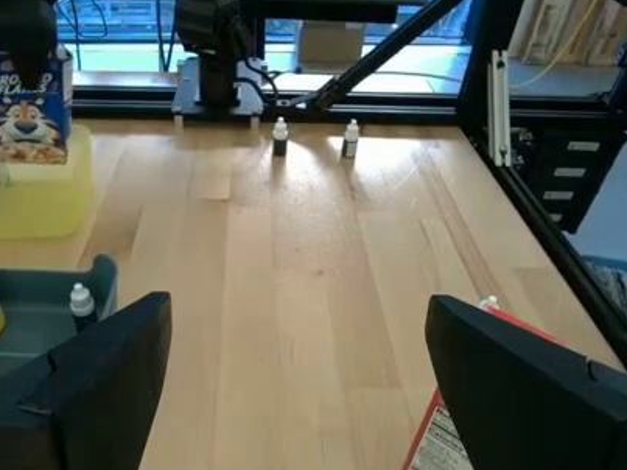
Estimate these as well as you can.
In this image, the depth of the surface at (238, 143) is roughly 26 inches.
In this image, the depth of the surface at (61, 52) is roughly 18 inches.
In camera coordinates, the surface at (388, 176) has a depth of 25 inches.
Measured from the camera, the surface at (479, 276) is 20 inches away.
